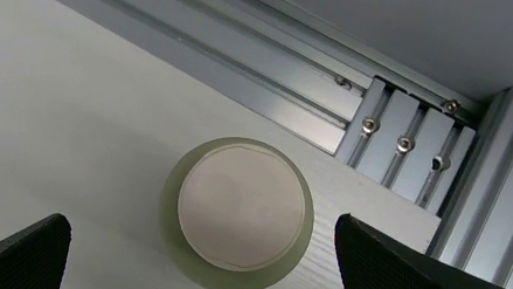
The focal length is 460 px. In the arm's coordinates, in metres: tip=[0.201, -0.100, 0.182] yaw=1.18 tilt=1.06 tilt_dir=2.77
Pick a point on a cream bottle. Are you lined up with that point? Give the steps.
Cream bottle: at (238, 213)
Spot straight below the gripper: (204, 228)
Error right in the image ≈ 0.012 m
Error up in the image ≈ 0.005 m
Image right, in the arm's axes = (cos(yaw), sin(yaw)) = (cos(1.18), sin(1.18)) = (0.381, 0.925)
Image up, in the arm's axes = (-sin(yaw), cos(yaw)) = (-0.925, 0.381)
Move = error right × image right + error up × image up = 0.012 × (0.381, 0.925) + 0.005 × (-0.925, 0.381) = (0.000, 0.013) m
Target = tip + move = (0.201, -0.100) + (0.000, 0.013) = (0.201, -0.087) m
Length of the move = √(0.000² + 0.013²) = 0.013 m
Lined up (within 0.02 m)? 0.013 < 0.02, so yes
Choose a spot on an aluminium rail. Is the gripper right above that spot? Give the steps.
Aluminium rail: at (213, 18)
Spot straight below the gripper: (204, 228)
Error right in the image ≈ 0.000 m
Error up in the image ≈ 0.175 m
Image right, in the arm's axes = (cos(yaw), sin(yaw)) = (cos(1.18), sin(1.18)) = (0.381, 0.925)
Image up, in the arm's axes = (-sin(yaw), cos(yaw)) = (-0.925, 0.381)
Move = error right × image right + error up × image up = 0.000 × (0.381, 0.925) + 0.175 × (-0.925, 0.381) = (-0.162, 0.067) m
Target = tip + move = (0.201, -0.100) + (-0.162, 0.067) = (0.039, -0.033) m
Length of the move = √((-0.162)² + 0.067²) = 0.175 m
Lined up (within 0.02 m)? 0.175 ≥ 0.02, so no
